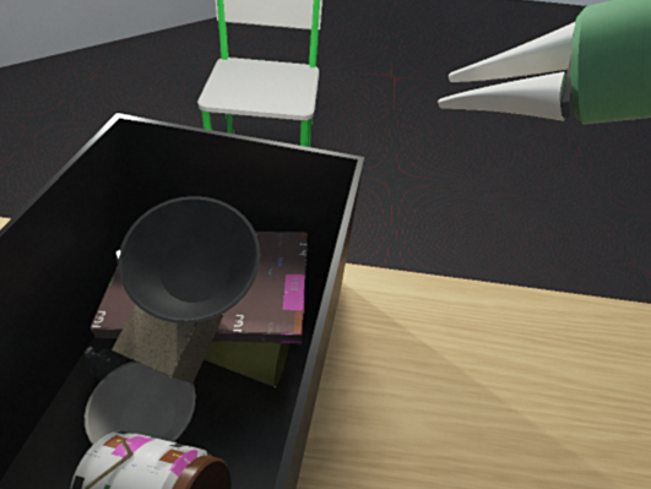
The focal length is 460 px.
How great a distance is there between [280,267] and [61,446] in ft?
0.997

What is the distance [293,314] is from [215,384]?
14.4 centimetres

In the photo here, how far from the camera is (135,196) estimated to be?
610 millimetres

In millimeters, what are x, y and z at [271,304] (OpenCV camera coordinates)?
(-60, 67, 501)

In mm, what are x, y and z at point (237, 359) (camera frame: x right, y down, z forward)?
(-98, 128, 501)

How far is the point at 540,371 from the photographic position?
0.598 meters

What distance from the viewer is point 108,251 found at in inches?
22.38

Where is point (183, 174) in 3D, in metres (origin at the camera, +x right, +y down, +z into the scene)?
(-0.182, -0.089, 0.581)

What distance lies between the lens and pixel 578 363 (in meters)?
0.612

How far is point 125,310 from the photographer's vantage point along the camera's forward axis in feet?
1.610

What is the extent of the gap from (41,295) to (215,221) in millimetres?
194

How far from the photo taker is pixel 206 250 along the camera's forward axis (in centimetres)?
46.8

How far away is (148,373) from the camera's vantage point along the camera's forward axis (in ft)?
1.711

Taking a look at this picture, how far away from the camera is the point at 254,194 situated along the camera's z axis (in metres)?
0.581

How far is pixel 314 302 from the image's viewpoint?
2.103ft
